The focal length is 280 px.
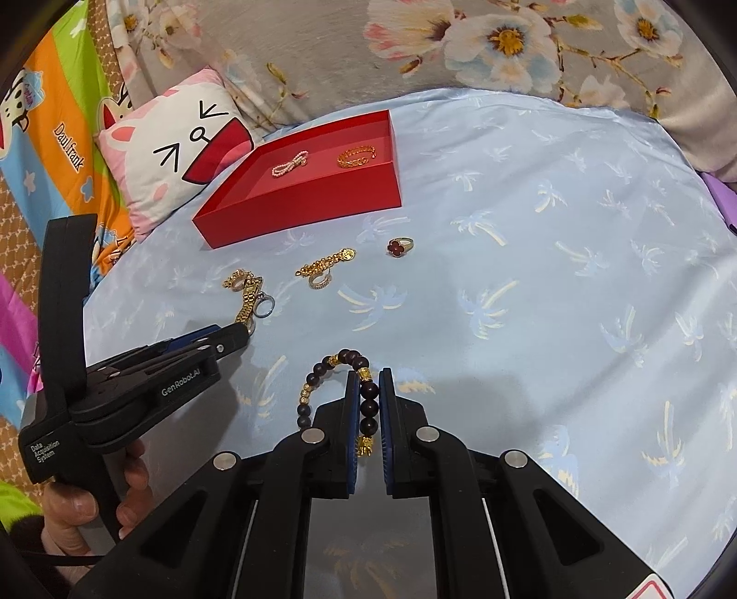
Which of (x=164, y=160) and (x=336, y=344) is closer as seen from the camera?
(x=336, y=344)

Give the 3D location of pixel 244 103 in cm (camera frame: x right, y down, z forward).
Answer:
(-31.8, -52.5, 53.3)

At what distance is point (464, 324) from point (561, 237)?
0.413 ft

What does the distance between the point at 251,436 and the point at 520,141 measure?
44.4 cm

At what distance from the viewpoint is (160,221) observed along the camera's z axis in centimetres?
47.3

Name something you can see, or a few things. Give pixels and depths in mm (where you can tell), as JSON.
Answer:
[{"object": "bead bracelet", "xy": [369, 406]}, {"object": "bed", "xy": [553, 300], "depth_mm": 163}]

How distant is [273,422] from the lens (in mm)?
159

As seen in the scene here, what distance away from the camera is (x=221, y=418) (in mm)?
168

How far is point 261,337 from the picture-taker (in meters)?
0.20

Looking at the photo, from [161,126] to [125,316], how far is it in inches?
16.88

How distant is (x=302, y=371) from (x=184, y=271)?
244mm

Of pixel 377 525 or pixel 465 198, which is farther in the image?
pixel 465 198

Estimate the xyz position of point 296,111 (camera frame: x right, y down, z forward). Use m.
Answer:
(-0.171, -0.465, 0.534)

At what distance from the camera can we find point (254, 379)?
18.2 cm

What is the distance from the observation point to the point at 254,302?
0.743 ft

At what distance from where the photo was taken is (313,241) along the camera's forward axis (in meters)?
0.27

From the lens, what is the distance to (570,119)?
0.992 feet
